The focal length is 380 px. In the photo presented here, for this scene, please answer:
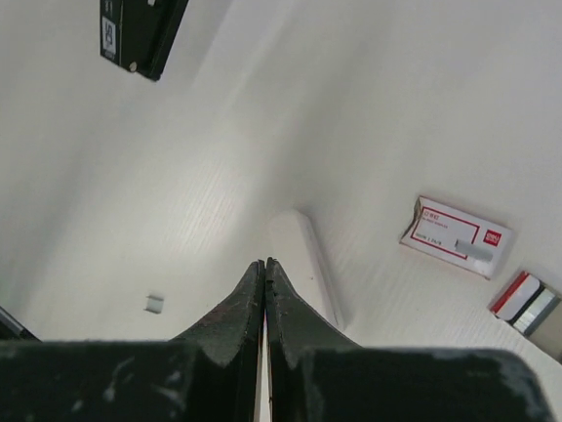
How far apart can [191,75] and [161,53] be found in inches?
4.37

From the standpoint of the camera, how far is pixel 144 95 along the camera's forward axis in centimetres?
38.7

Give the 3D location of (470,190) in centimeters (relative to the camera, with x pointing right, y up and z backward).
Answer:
(14.5, 1.5, -29.2)

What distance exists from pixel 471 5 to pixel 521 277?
0.216 meters

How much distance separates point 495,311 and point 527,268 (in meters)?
0.039

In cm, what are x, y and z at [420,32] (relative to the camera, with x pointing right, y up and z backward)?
(11.5, 14.7, -31.6)

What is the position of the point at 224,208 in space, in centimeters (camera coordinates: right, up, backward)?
(-5.1, 0.2, -34.8)

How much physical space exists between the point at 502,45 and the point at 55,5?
0.469 meters

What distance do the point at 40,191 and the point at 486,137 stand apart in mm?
440

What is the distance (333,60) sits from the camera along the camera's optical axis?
0.334 metres

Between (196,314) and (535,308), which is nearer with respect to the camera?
(535,308)

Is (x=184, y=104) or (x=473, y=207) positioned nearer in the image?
(x=473, y=207)

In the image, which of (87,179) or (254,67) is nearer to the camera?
(254,67)

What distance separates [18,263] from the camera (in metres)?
0.412

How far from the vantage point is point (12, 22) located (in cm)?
45.4

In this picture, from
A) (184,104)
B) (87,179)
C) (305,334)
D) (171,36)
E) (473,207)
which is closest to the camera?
(305,334)

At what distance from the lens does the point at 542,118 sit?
0.284 meters

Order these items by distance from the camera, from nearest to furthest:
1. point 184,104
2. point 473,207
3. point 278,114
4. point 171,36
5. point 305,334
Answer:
point 305,334 < point 171,36 < point 473,207 < point 278,114 < point 184,104

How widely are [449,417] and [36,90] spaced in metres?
0.520

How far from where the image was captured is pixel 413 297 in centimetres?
29.5

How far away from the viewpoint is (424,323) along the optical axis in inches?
11.44

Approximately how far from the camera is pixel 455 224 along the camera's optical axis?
0.283 m

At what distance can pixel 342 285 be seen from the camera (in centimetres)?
31.1
